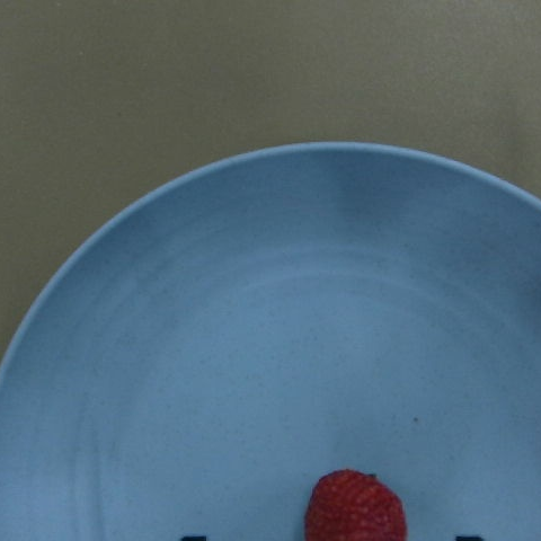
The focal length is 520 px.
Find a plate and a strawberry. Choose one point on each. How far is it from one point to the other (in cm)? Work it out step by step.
Plate: at (294, 317), depth ≈ 18.2 cm
Strawberry: at (356, 508), depth ≈ 17.0 cm
Gap across the image ≈ 6.5 cm
Depth gap = 18.2 - 17.0 = 1.2 cm
Total distance = √(gap across the image² + depth gap²) = √(6.5² + 1.2²) = 6.6 cm
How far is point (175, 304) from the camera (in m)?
0.18
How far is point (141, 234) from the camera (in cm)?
16.8
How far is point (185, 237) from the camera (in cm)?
17.3
